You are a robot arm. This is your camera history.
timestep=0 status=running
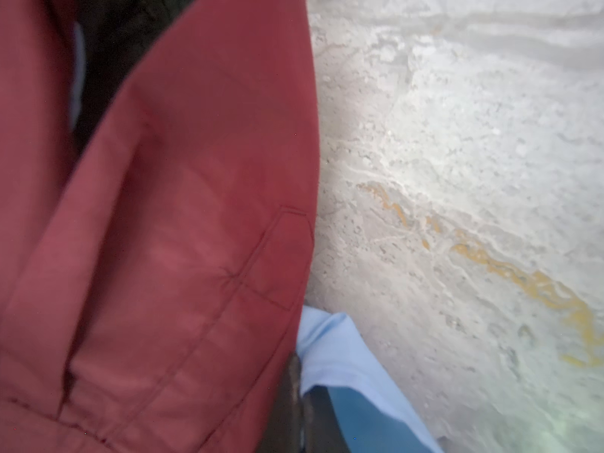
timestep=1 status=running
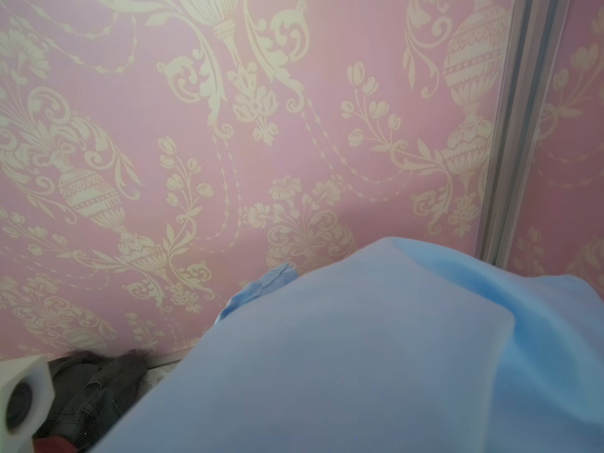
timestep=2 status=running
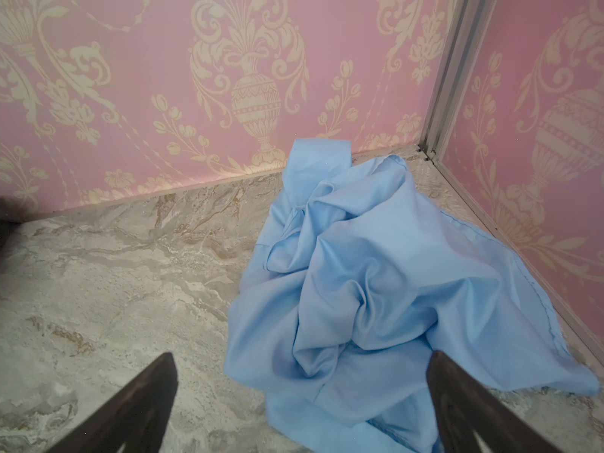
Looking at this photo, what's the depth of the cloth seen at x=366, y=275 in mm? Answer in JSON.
{"answer_mm": 227}
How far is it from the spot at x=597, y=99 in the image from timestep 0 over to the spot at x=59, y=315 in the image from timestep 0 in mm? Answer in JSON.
{"answer_mm": 209}
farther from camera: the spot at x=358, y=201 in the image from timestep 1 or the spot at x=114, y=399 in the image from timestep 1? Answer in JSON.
{"answer": "spot at x=114, y=399 in the image from timestep 1"}
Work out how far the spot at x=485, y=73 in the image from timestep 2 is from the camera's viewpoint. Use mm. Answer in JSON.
{"answer_mm": 379}
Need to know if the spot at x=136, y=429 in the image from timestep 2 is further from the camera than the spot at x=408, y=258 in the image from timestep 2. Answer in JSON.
{"answer": false}
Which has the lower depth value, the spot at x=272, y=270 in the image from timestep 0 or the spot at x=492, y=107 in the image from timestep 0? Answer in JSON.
{"answer": "spot at x=272, y=270 in the image from timestep 0"}
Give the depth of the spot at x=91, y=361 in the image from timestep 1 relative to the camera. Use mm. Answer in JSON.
{"answer_mm": 605}
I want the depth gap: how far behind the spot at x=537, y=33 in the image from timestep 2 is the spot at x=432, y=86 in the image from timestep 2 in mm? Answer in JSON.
{"answer_mm": 145}
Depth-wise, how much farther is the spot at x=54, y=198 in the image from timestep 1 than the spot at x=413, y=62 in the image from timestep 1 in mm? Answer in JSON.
{"answer_mm": 70}
